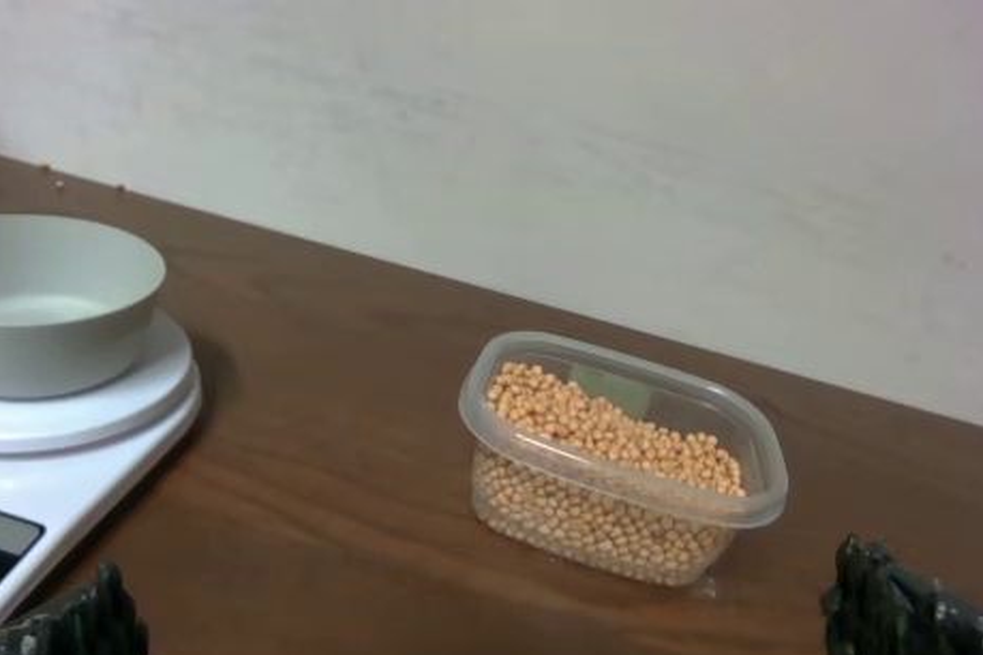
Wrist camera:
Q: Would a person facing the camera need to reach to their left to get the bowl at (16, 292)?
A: no
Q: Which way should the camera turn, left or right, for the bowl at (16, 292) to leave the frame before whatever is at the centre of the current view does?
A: right
